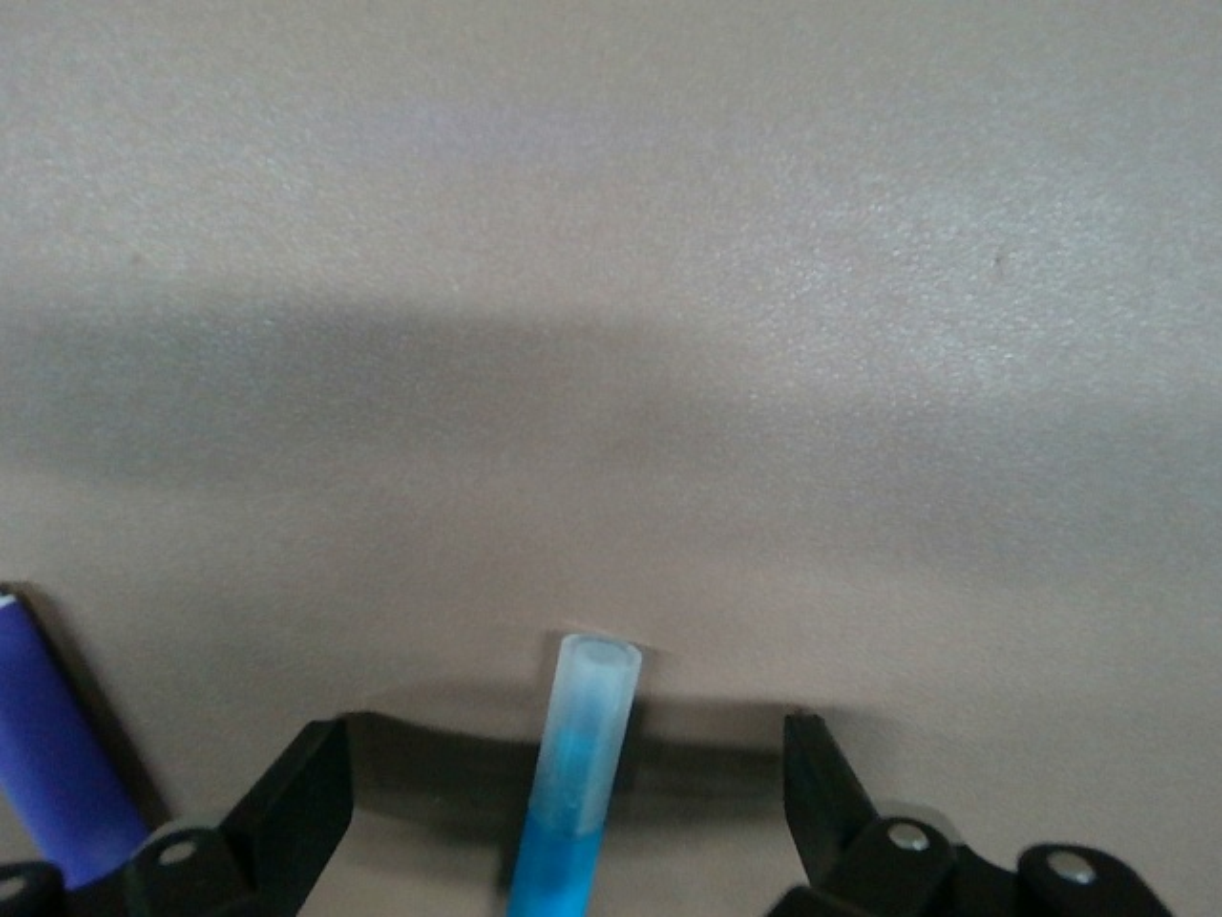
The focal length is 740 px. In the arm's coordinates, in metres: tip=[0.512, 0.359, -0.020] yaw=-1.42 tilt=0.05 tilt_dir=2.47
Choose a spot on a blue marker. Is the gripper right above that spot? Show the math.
Blue marker: pixel (596, 669)
Spot straight below the gripper: (566, 730)
Gap right in the picture ≈ 0.009 m
Gap up in the picture ≈ 0.024 m
Picture right, in the arm's axes = (cos(yaw), sin(yaw)) = (cos(-1.42), sin(-1.42)) = (0.150, -0.989)
Picture up, in the arm's axes = (-sin(yaw), cos(yaw)) = (0.989, 0.150)
Move = gap right * picture right + gap up * picture up = 0.009 * (0.150, -0.989) + 0.024 * (0.989, 0.150) = (0.025, -0.005) m
Target = tip + move = (0.512, 0.359) + (0.025, -0.005) = (0.537, 0.354) m
Distance to move = sqrt(0.025^2 + (-0.005)^2) = 0.025 m
Lined up (within 0.02 m)? 0.025 >= 0.02, so no
